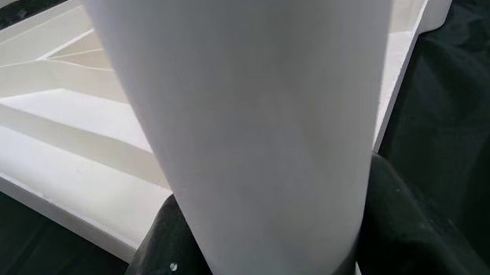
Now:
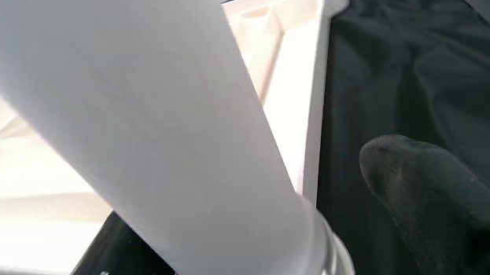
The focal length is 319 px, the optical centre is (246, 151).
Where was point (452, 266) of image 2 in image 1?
out of view
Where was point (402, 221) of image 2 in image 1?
on the gripper
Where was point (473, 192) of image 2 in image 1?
on the gripper
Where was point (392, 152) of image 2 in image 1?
on the gripper
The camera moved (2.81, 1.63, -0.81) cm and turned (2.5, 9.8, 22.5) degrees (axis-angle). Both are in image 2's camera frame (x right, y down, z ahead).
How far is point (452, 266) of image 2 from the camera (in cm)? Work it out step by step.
Match in image 1: out of view, so can't triangulate
Depth by eye ≈ 6.4 cm
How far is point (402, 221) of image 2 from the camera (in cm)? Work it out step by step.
Match in image 1: it moves with the camera, so can't triangulate
Depth by eye ≈ 7.9 cm
